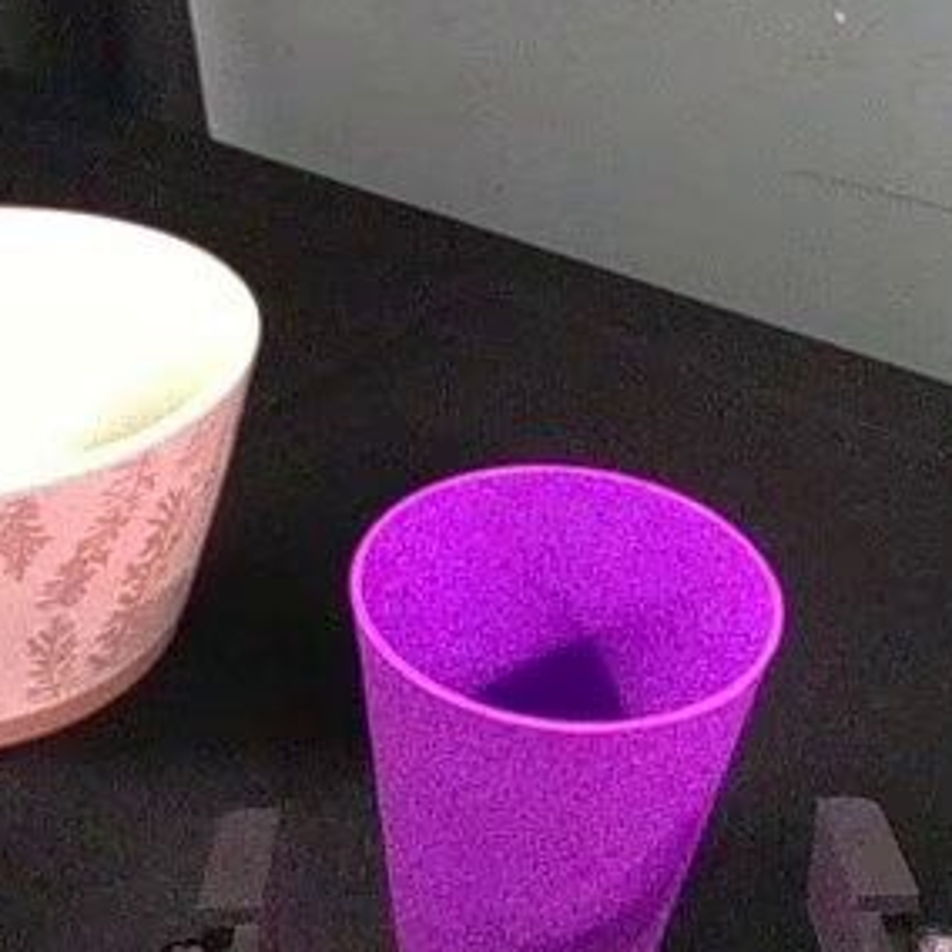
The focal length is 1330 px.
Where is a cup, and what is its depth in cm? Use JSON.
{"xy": [568, 628], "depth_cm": 23.4}
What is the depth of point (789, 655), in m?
0.322
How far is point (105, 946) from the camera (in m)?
0.239
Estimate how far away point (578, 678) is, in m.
0.237
